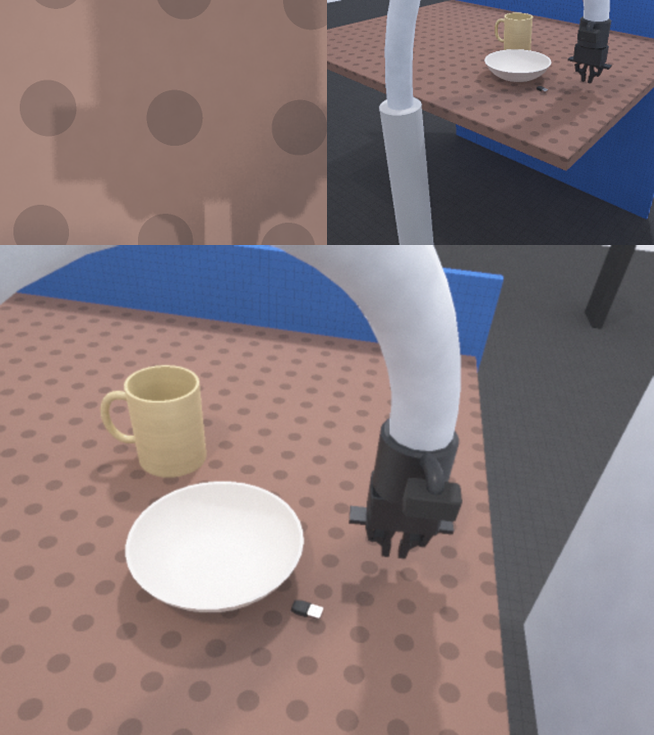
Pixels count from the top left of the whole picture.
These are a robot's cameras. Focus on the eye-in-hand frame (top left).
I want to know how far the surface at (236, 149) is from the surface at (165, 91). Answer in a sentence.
Measured point to point, the surface at (236, 149) and the surface at (165, 91) are 3.1 centimeters apart.
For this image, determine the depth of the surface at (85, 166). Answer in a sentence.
The surface at (85, 166) lies at roughly 14.3 centimeters from the camera.
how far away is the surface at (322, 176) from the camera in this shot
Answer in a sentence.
In this image, the depth of the surface at (322, 176) is roughly 13.8 centimeters.
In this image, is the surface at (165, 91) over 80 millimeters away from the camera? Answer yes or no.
Yes
